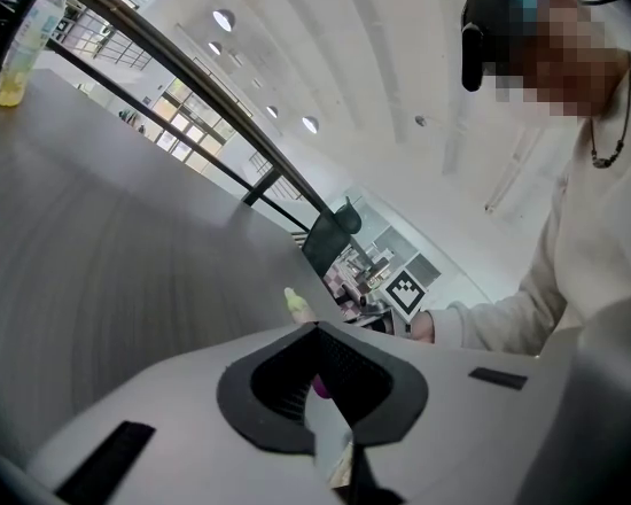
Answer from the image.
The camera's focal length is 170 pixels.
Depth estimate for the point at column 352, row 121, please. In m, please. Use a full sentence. From the look of it, the point at column 352, row 121 is 3.96m from the camera.
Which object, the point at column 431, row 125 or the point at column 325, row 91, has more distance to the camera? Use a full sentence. In this photo, of the point at column 431, row 125 and the point at column 325, row 91, the more distant one is the point at column 325, row 91.
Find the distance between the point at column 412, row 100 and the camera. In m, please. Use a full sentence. Relative to the camera, the point at column 412, row 100 sits at a depth of 2.22m.
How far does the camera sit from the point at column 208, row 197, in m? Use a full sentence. The point at column 208, row 197 appears at a camera distance of 0.45m.
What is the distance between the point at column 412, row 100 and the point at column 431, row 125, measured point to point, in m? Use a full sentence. Between the point at column 412, row 100 and the point at column 431, row 125, the distance is 0.60m.
